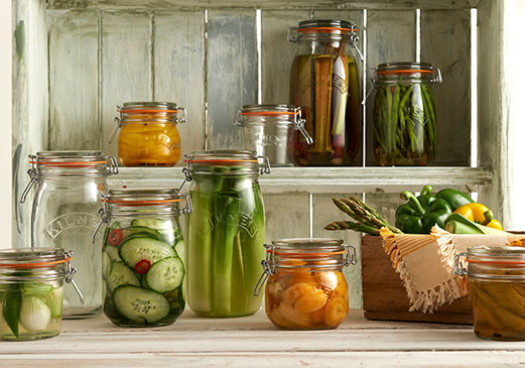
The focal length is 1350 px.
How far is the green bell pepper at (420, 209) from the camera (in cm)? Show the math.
Edges: (395, 211), (452, 211)
Real size ≈ 8.0 cm
Size in the image = 452 − 395 = 57 px
Depth = focal length × real size ÷ size in the image = 1350 × 8.0 ÷ 57 = 189.5 cm
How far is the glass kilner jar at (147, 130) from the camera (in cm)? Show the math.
Edges: (108, 138), (180, 137)
Real size ≈ 10.8 cm
Size in the image = √((180 − 108)² + (138 − 137)²) = 72 px
Depth = focal length × real size ÷ size in the image = 1350 × 10.8 ÷ 72 = 202.5 cm
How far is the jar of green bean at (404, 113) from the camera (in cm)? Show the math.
Edges: (404, 62), (404, 166)
Real size ≈ 15.8 cm
Size in the image = 166 − 62 = 104 px
Depth = focal length × real size ÷ size in the image = 1350 × 15.8 ÷ 104 = 205.1 cm
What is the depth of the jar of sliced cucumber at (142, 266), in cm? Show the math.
Edges: (142, 189), (142, 327)
Real size ≈ 17.9 cm
Size in the image = 327 − 189 = 138 px
Depth = focal length × real size ÷ size in the image = 1350 × 17.9 ÷ 138 = 175.1 cm
